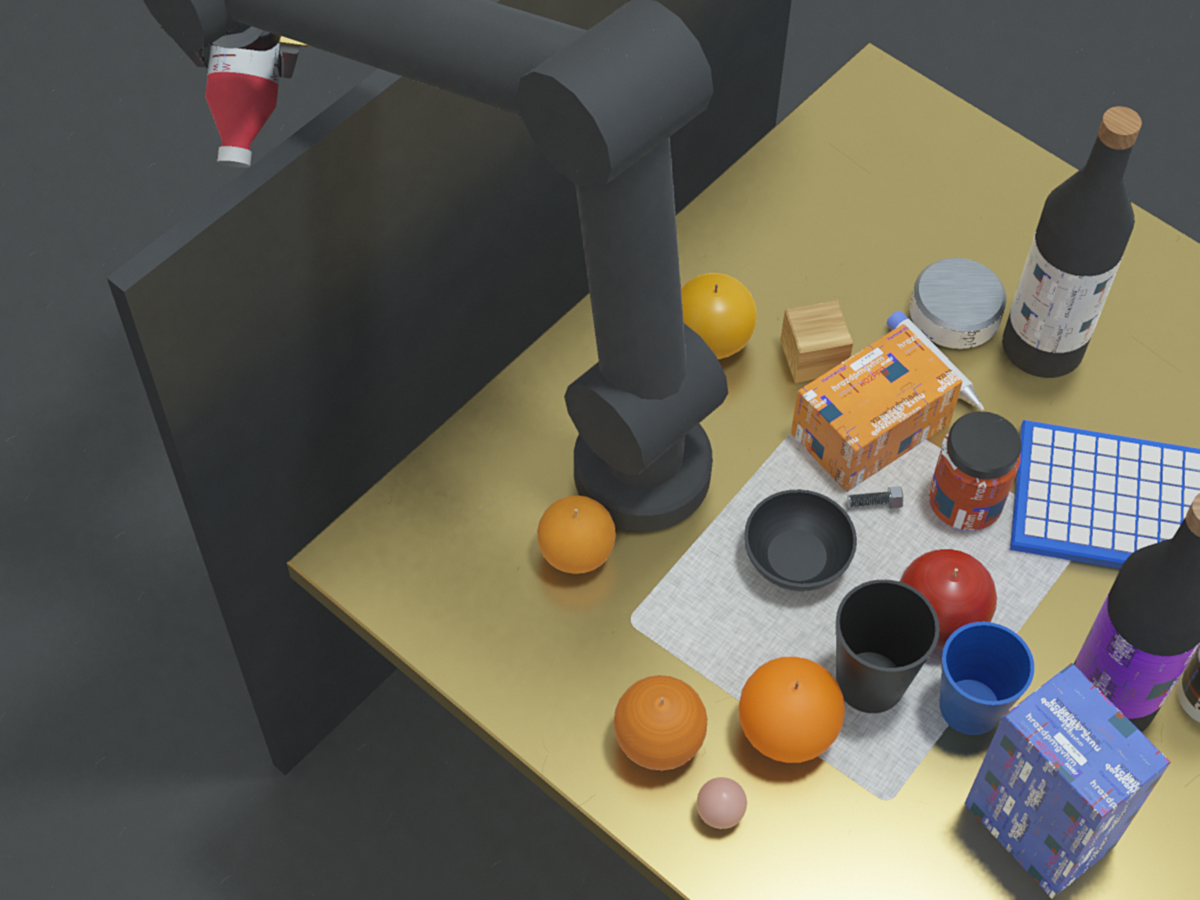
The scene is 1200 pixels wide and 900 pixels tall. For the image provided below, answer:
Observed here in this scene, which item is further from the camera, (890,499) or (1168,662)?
(890,499)

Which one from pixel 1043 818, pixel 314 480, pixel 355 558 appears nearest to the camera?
pixel 1043 818

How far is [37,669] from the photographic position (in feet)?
7.337

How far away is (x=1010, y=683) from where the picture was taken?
1.518 meters

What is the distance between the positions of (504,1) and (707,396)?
37.1cm

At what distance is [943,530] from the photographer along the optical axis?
163.6 cm

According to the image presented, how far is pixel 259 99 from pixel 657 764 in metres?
0.716

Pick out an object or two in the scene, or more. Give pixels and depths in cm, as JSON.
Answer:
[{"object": "ball", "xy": [721, 802], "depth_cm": 146.0}, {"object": "cup", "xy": [983, 675], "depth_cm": 154.6}]

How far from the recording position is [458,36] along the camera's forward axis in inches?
52.02

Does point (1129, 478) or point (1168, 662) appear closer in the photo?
point (1168, 662)

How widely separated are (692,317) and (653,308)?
0.257 metres

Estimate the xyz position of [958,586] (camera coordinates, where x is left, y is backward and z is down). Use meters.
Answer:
(-0.288, -1.522, 0.110)

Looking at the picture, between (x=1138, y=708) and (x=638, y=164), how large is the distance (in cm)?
58.9

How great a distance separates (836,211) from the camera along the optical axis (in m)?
1.828

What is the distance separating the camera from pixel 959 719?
1.510 meters

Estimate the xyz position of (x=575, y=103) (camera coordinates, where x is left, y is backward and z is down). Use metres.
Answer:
(0.016, -1.250, -0.229)

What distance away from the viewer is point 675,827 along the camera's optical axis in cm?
148.9

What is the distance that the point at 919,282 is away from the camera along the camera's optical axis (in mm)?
1738
